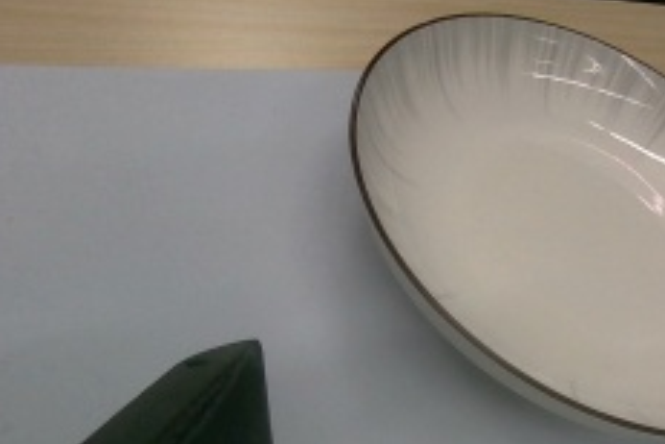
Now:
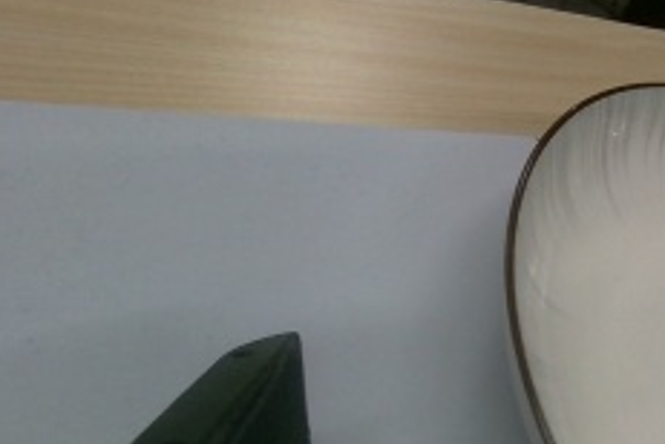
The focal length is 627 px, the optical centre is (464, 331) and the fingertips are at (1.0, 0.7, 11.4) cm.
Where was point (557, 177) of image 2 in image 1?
[398, 91]
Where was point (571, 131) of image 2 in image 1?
[403, 54]
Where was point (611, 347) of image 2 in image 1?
[465, 217]
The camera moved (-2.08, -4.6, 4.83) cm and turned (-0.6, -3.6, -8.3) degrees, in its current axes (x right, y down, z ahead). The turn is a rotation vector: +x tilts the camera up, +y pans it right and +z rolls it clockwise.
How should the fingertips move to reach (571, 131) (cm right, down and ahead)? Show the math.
Match in image 1: (403, 54)
Lens distortion: small
Without the rotation = (403, 54) rotated by (0.6, 3.6, 8.3) degrees = (483, 44)
Parallax in x = 483 - 571 = -88 px
Pixels from centre = 483 - 464 = 19 px
Depth = (focal length * move right - pixels from centre * move ahead) / parallax = (627 * (-2.08) - 19 * 4.83) / (-88) = (-1304.16 - 91.77) / (-88) = -1395.93 / (-88) = 15.9 cm
Right of the camera = (x - centre x) * depth / focal length = (571 - 464) * 15.9 / 627 = 2.7 cm
Down from the camera = (y - centre y) * depth / focal length = (131 - 331) * 15.9 / 627 = -5.1 cm
From the fingertips = (right, down, depth) - fingertips = (2.7, -5.1, 15.9) - (1.0, 0.7, 11.4) = (1.7, -5.8, 4.5) cm
Between the fingers? no
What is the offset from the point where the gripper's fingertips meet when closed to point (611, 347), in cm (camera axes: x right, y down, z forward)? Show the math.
Match in image 1: (465, 217)
Lens distortion: small
Without the rotation = (465, 217) rotated by (0.6, 3.6, 8.3) degrees = (521, 214)
Parallax in y = 214 - 347 = -133 px
Pixels from centre = 214 - 331 = -117 px
Depth = (focal length * move down - pixels from centre * move ahead) / parallax = (627 * (-4.6) - (-117) * 4.83) / (-133) = (-2884.2 - (-565.11)) / (-133) = -2319.09 / (-133) = 17.4 cm
Right of the camera = (x - centre x) * depth / focal length = (611 - 464) * 17.4 / 627 = 4.1 cm
Down from the camera = (y - centre y) * depth / focal length = (347 - 331) * 17.4 / 627 = 0.4 cm
From the fingertips = (right, down, depth) - fingertips = (4.1, 0.4, 17.4) - (1.0, 0.7, 11.4) = (3.1, -0.3, 6.0) cm
Between the fingers? no
